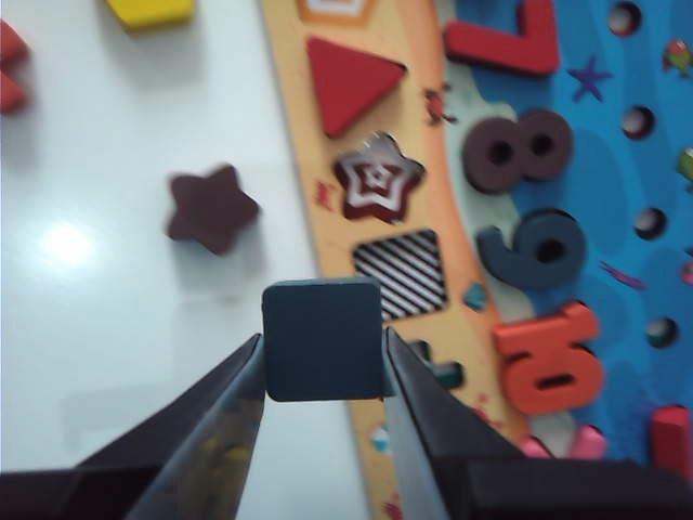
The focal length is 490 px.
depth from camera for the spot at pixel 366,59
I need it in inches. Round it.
Looks like 7 in.
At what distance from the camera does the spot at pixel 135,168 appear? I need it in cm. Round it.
About 18 cm from the camera.
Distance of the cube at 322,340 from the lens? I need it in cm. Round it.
It's 13 cm away.
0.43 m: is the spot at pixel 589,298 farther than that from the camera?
No
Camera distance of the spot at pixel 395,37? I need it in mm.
Roughly 181 mm from the viewpoint.
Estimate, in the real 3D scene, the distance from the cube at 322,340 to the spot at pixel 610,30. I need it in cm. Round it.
15 cm or so.
